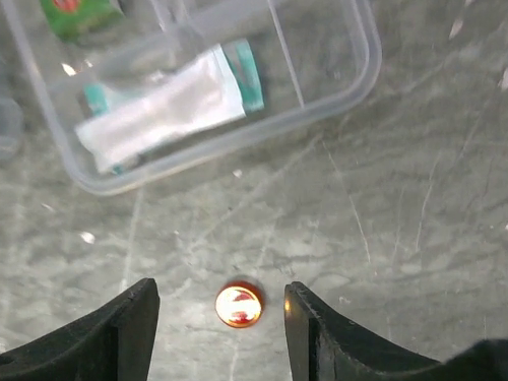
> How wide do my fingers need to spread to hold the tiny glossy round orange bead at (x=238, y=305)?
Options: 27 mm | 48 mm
27 mm
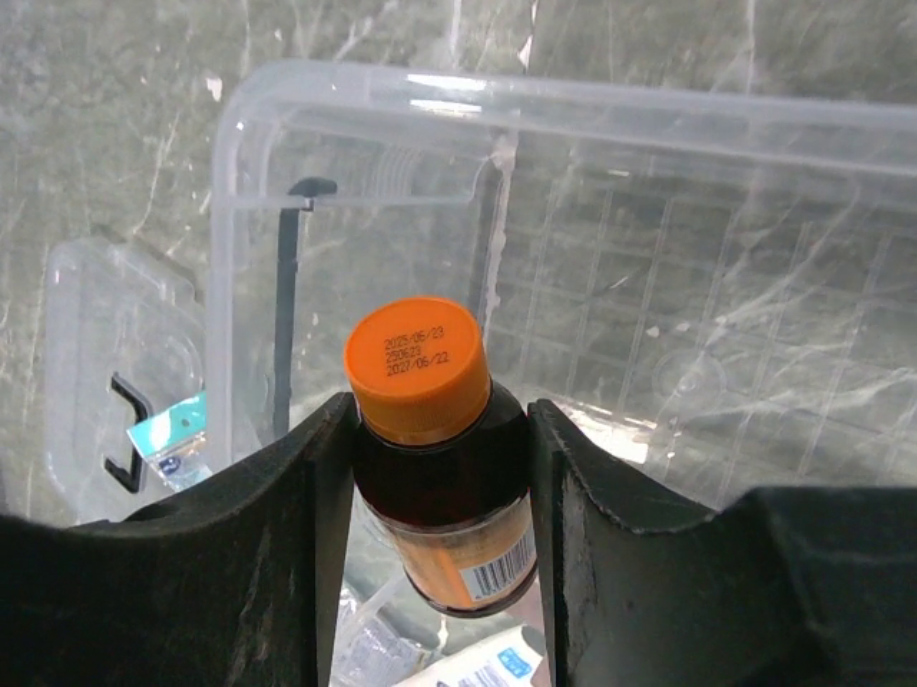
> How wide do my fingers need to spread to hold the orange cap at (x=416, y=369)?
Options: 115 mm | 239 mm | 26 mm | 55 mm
26 mm
